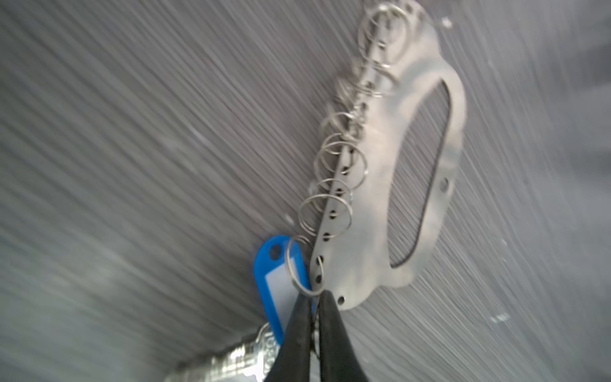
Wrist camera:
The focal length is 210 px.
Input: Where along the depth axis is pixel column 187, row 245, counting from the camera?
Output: From where the picture was taken, pixel column 187, row 245 is about 8.0 centimeters away.
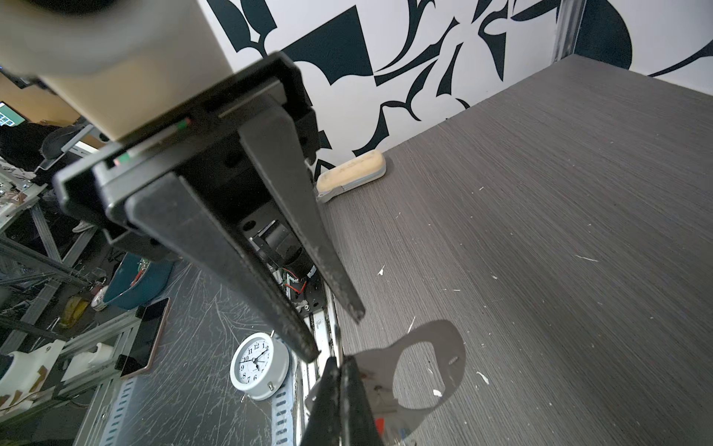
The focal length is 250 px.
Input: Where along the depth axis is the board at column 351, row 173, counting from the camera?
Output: From where the picture was taken, the board at column 351, row 173 is about 60.9 centimeters away.
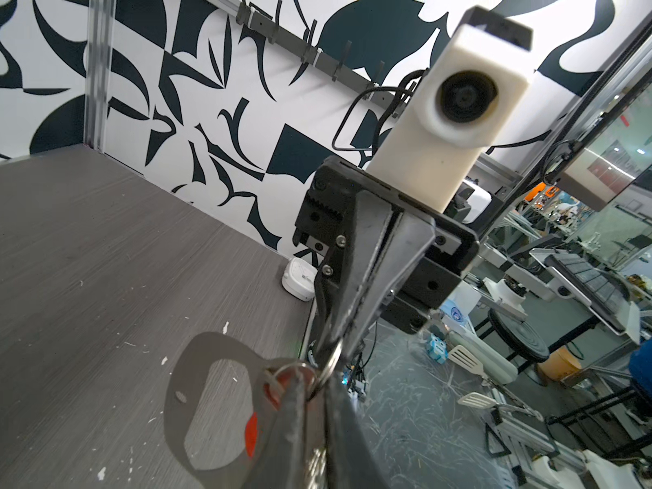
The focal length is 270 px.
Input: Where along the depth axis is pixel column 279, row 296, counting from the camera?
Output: From where the picture was taken, pixel column 279, row 296 is about 64.0 centimeters away.
